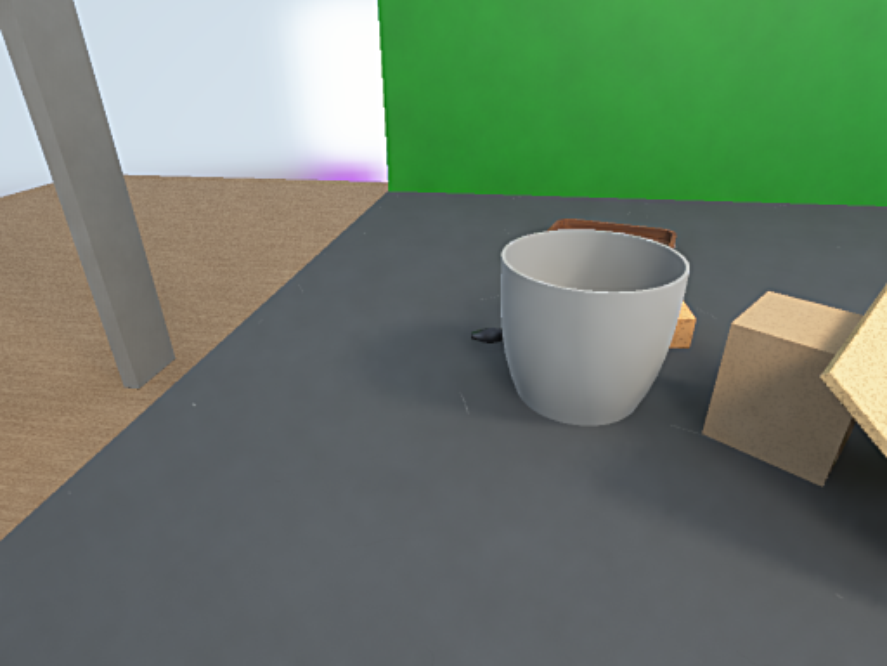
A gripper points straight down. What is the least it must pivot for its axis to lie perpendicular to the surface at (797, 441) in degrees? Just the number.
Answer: 90
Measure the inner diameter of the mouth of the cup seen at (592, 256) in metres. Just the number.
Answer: 0.091
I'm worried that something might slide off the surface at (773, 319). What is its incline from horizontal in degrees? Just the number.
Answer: 0
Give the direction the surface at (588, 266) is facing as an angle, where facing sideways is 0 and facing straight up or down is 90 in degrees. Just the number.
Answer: 2
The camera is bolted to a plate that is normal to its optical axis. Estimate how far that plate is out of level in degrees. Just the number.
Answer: 62
